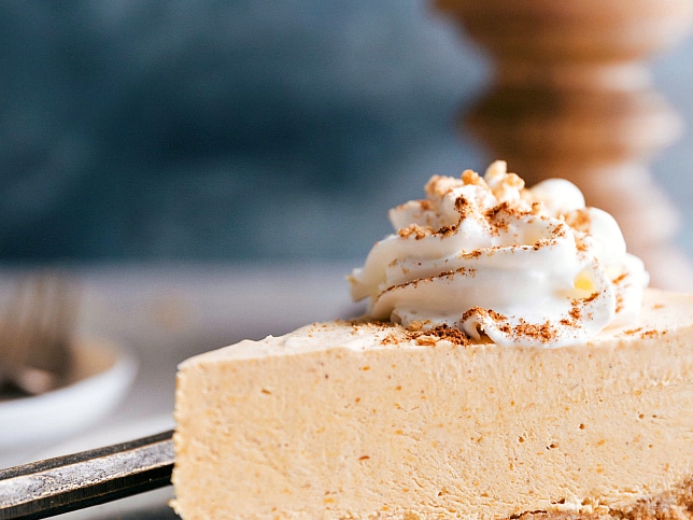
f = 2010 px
How much length does the whipped cream swirl @ <501, 263> have (inches)? Digits only.
Answer: 2.4
